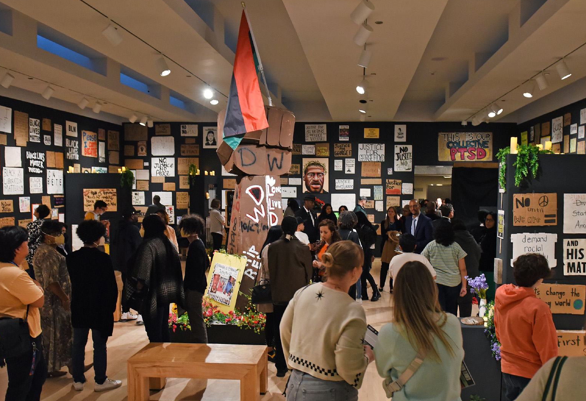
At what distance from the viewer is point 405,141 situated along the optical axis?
13457mm

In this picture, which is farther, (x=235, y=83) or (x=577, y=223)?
(x=235, y=83)

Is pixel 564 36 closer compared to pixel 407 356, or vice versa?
pixel 407 356

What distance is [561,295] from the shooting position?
155 inches

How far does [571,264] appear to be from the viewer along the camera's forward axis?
3.97m

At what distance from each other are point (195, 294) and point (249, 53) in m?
2.42

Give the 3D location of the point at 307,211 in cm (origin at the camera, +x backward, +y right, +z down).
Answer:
(-787, 22, 17)

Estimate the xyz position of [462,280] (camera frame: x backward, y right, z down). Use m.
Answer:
(-5.33, 1.78, 0.83)

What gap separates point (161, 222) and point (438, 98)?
990 cm

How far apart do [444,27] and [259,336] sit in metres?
5.06

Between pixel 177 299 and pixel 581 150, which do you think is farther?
pixel 581 150

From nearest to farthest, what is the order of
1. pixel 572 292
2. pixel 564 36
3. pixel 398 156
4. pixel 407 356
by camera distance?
pixel 407 356, pixel 572 292, pixel 564 36, pixel 398 156

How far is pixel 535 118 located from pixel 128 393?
10486mm

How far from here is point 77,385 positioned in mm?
4605

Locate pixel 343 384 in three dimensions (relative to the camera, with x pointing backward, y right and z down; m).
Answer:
(-2.23, 0.22, 0.80)

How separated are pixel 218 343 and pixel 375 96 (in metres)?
6.40

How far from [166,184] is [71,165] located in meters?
2.70

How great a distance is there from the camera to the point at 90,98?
9891mm

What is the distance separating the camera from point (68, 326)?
4887 mm

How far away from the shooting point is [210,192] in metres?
13.7

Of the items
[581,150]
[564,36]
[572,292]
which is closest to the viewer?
[572,292]

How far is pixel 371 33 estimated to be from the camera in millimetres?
5819

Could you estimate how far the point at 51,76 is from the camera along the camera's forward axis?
317 inches
